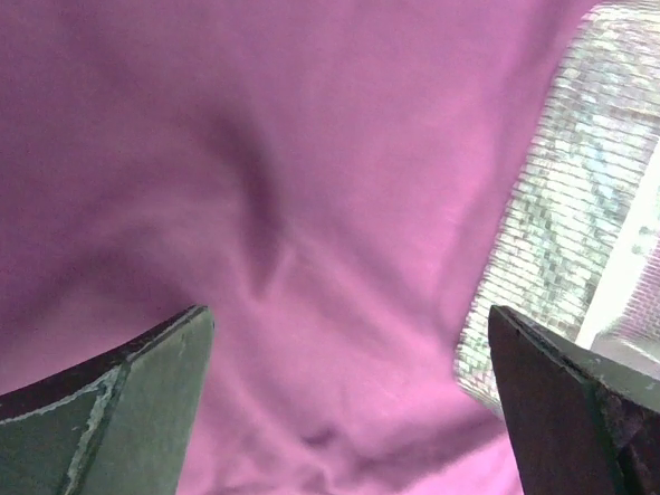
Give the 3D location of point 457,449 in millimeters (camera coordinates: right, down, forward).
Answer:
(95, 150, 354)

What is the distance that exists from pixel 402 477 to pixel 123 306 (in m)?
0.236

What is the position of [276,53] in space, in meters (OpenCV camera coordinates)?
(-0.016, -0.060, 0.149)

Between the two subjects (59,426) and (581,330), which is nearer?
(59,426)

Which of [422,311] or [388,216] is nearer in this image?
[388,216]

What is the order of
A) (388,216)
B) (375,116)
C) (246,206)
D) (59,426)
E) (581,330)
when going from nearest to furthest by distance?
(59,426) < (246,206) < (375,116) < (388,216) < (581,330)

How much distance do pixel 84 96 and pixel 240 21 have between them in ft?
0.158

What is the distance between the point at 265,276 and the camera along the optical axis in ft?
0.586

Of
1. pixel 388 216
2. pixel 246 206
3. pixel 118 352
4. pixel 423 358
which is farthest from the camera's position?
pixel 423 358

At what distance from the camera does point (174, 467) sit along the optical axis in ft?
0.385

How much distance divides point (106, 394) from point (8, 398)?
15mm

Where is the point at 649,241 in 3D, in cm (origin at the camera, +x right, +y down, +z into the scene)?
(33.2, -0.6, 48.6)

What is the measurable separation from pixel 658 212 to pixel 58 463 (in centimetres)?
55.0

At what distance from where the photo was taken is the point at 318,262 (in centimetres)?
19.4

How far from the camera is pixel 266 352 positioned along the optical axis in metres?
0.193

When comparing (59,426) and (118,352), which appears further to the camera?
(118,352)

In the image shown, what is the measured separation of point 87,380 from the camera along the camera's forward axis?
3.47 inches

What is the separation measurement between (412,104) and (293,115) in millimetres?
59

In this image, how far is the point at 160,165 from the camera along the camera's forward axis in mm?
139

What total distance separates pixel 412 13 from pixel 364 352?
150 mm

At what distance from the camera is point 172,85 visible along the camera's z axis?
133mm

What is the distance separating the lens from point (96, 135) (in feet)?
0.413

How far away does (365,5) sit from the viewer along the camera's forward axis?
0.164 meters
